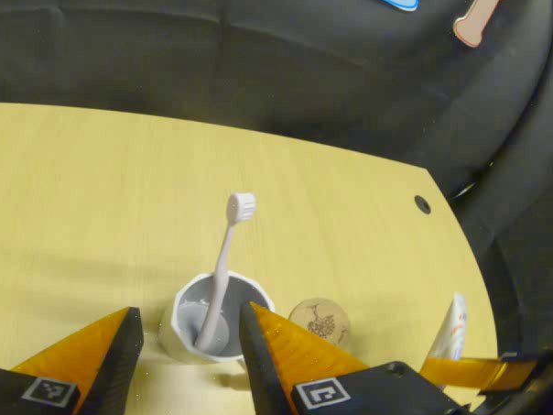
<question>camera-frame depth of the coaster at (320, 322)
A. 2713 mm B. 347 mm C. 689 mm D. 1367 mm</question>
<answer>B</answer>
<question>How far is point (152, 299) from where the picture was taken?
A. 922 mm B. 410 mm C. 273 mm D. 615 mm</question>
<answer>C</answer>
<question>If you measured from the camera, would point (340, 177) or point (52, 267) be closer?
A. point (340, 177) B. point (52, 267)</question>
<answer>B</answer>
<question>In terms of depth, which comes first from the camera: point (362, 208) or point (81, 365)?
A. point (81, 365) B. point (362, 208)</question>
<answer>A</answer>
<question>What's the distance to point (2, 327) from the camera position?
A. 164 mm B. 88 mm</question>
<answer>A</answer>
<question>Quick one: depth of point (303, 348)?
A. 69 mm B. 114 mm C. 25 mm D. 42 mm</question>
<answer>B</answer>
